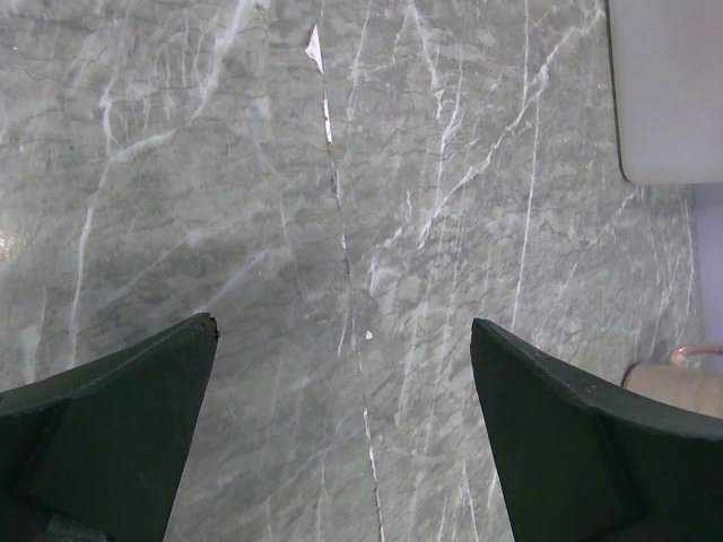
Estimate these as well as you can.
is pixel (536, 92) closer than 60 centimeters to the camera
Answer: yep
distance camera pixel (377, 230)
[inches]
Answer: roughly 10.4 inches
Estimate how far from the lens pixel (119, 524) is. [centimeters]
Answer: roughly 9.2 centimeters
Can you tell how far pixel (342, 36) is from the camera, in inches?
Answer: roughly 9.8 inches
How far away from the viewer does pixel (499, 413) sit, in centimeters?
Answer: roughly 11.7 centimeters
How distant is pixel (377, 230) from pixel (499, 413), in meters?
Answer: roughly 0.161 meters
